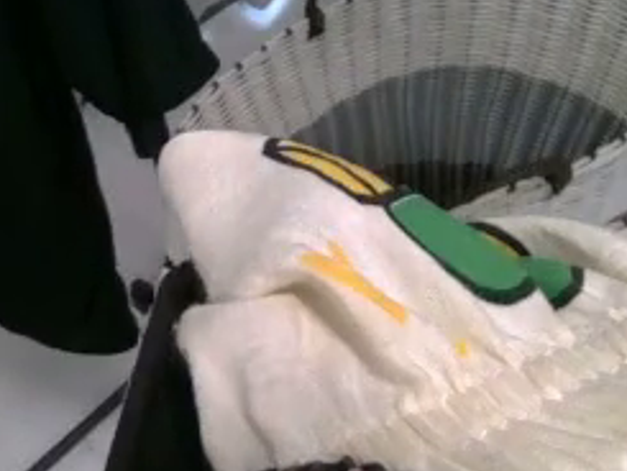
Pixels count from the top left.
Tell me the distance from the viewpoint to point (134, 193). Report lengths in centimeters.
141.6 cm
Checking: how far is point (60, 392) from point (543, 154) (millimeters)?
728 mm
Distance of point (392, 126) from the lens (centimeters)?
112.3 cm
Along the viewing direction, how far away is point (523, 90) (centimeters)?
106.9 cm
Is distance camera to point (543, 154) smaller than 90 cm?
Nope
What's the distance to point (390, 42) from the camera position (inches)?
40.1 in
